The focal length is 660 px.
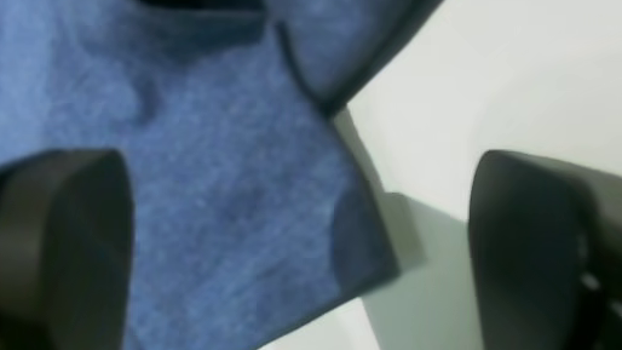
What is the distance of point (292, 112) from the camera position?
162 millimetres

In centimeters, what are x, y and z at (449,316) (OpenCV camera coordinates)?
(2.8, 2.9, 13.1)

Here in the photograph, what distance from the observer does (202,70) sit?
0.604 feet

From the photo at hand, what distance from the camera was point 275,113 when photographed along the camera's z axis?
165 mm

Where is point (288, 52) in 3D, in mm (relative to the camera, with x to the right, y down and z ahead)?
(-5, -29, 161)

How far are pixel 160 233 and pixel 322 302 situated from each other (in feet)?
0.239

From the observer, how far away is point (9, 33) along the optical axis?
1.108 feet

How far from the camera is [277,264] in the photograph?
17.4 centimetres

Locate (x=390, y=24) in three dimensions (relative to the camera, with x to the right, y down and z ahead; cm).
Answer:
(1.7, -3.1, 13.9)

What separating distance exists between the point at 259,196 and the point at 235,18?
0.045 m

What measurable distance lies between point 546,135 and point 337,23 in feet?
0.176

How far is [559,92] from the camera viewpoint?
115 mm

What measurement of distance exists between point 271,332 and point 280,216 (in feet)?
0.111

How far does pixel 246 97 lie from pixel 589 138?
9.0 cm

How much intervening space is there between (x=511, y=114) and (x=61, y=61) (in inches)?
8.21

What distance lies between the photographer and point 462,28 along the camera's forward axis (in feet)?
0.426

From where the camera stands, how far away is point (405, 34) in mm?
141

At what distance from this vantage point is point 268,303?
0.585 feet
